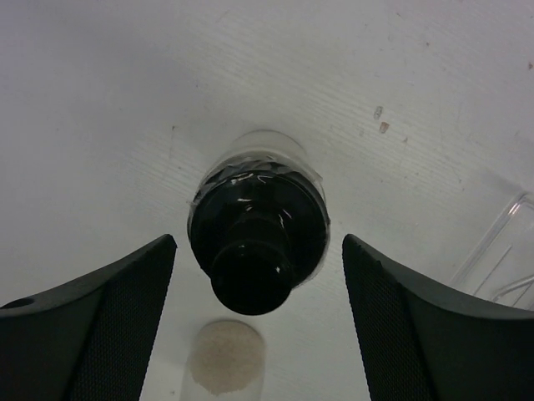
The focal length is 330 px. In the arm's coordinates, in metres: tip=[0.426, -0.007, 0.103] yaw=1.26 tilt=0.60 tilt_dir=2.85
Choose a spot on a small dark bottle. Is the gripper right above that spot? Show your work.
Small dark bottle: at (259, 225)
Where the gripper would land: (261, 207)
Offset right in the picture ≈ 0.003 m
Offset up in the picture ≈ 0.028 m (as if seen from straight overhead; perspective puts the point's pixel below the landing spot)
Picture right, in the arm's axes = (cos(yaw), sin(yaw)) = (cos(1.26), sin(1.26)) = (0.306, 0.952)
Picture up, in the arm's axes = (-sin(yaw), cos(yaw)) = (-0.952, 0.306)
Move = offset right · picture right + offset up · picture up = 0.003 · (0.306, 0.952) + 0.028 · (-0.952, 0.306) = (-0.026, 0.011) m
New position = tip + move = (0.426, -0.007) + (-0.026, 0.011) = (0.400, 0.004) m
Length of the move = √((-0.026)² + 0.011²) = 0.028 m
Lined up (within 0.02 m)? 0.028 ≥ 0.02, so no
